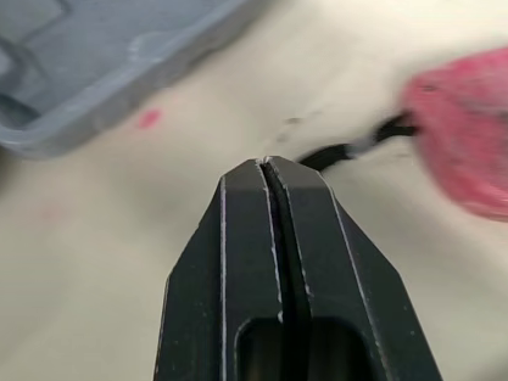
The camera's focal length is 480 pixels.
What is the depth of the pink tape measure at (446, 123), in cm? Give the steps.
True size ≈ 5.0 cm
Endpoints: (426, 71), (483, 217)
Apparent size = √((483 - 426)² + (217 - 71)²) = 157 px
Distance = focal length × true size / apparent size = 480 × 5.0 / 157 = 15.3 cm
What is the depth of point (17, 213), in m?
0.153
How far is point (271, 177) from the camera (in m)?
0.081
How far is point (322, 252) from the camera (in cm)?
6.4
